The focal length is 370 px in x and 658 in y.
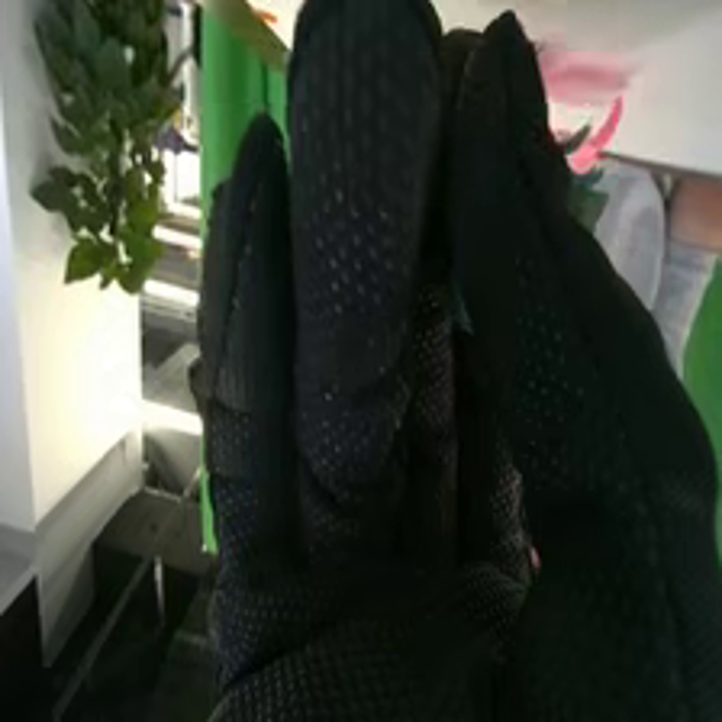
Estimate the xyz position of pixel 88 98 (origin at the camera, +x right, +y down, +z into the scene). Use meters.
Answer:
(-1.070, -0.567, 1.400)

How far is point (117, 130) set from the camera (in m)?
1.47

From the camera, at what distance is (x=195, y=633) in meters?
2.17

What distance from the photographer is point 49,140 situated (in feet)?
4.58

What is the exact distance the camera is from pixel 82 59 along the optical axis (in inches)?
54.56

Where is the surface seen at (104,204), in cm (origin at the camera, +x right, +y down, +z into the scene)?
(-107.9, -35.8, 149.9)

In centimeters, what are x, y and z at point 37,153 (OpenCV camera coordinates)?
(-123.9, -43.6, 136.7)

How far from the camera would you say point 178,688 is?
1994 mm

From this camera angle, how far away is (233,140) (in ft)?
3.40

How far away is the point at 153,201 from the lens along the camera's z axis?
1588 mm

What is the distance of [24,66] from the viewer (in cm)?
128.7

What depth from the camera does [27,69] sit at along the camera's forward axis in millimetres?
1295
